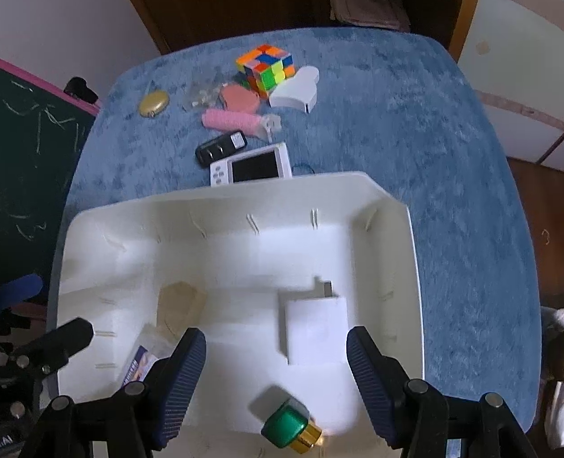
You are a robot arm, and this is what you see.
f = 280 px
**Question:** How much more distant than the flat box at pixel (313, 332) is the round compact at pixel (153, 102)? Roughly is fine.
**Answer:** 160 mm

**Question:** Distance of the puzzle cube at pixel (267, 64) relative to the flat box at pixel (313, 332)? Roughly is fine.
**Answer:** 312 mm

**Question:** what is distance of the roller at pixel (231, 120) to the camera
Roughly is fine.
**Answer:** 320 mm

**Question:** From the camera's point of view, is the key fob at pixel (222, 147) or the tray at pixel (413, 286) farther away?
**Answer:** the key fob

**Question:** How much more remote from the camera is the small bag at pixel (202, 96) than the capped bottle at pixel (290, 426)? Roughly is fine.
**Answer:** 195 mm

